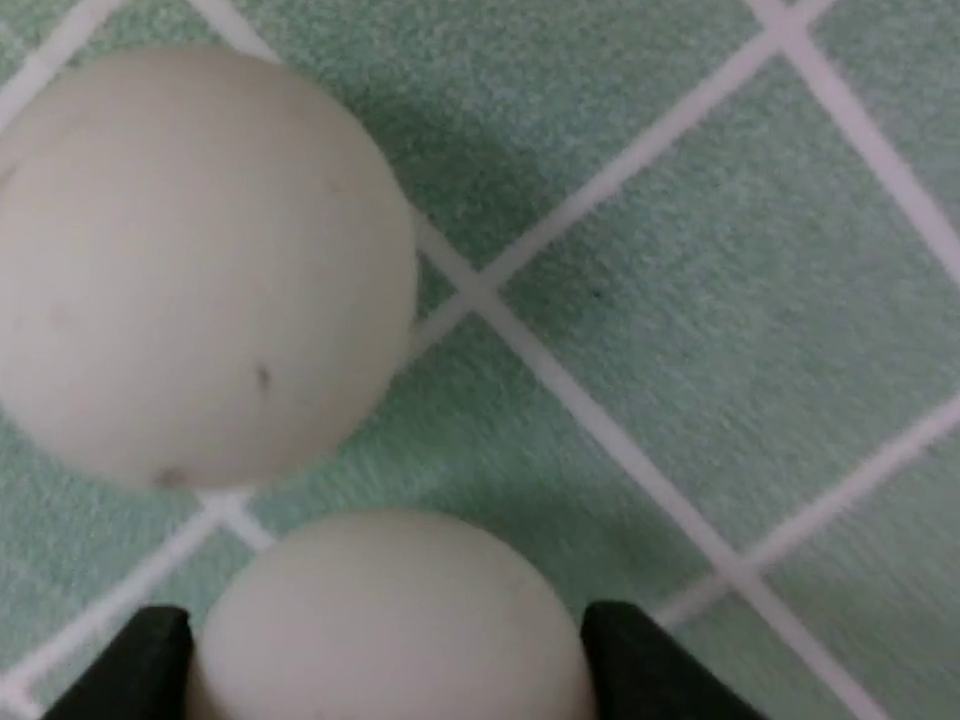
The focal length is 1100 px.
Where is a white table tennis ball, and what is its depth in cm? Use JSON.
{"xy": [185, 247], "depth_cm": 8.2}
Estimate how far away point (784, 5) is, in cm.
10.9
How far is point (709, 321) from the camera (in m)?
0.121
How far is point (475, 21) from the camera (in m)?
0.109
